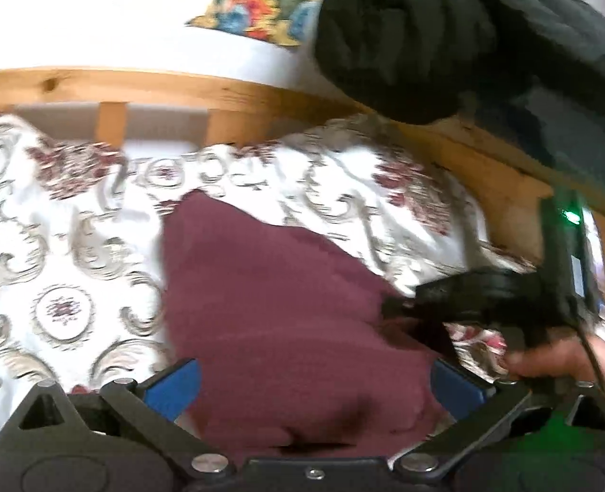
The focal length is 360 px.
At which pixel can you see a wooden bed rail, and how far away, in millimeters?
[121,88], 453 millimeters

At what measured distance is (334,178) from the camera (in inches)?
20.24

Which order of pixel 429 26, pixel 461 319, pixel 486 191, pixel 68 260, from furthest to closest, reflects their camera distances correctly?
pixel 486 191
pixel 429 26
pixel 68 260
pixel 461 319

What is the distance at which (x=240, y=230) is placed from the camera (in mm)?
290

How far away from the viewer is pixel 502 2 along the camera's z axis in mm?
335

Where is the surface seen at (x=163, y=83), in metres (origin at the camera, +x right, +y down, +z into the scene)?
(-0.217, -0.256, 0.486)

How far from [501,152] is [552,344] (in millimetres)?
455

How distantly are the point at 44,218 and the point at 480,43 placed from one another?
1.934 feet

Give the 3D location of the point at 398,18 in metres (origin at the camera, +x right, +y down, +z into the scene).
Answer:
(0.117, -0.289, 0.371)

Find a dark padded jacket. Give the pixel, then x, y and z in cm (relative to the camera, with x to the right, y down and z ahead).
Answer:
(478,41), at (22.8, -27.7, 37.4)

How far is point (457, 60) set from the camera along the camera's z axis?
395 mm

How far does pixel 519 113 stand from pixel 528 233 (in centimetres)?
20.0

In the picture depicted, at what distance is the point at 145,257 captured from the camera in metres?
0.337

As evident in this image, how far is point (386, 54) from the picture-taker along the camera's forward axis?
40.0 centimetres

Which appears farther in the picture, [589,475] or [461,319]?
[461,319]

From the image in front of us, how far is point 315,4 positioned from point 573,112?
52.0 centimetres

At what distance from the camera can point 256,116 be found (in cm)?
60.3

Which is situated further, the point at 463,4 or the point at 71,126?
the point at 71,126

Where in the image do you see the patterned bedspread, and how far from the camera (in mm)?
(49, 279), 280 mm

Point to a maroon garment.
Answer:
(273, 318)

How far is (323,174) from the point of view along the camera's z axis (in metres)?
0.520
